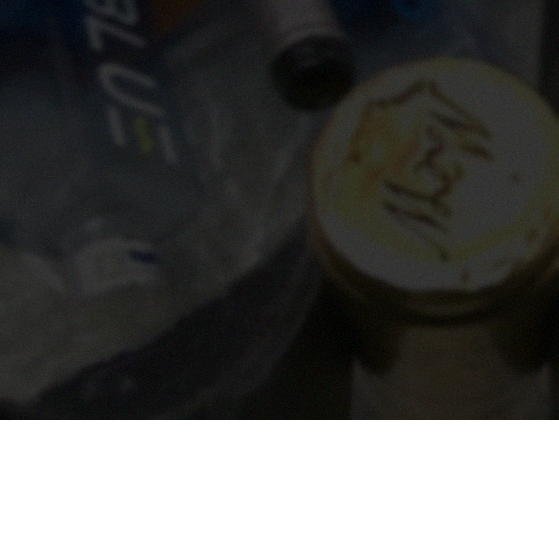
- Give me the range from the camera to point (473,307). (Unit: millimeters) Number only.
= 97
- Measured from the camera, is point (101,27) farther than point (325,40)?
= yes
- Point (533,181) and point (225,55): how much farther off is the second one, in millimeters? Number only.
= 422
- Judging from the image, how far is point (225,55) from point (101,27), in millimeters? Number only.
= 125
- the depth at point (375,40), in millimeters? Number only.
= 446
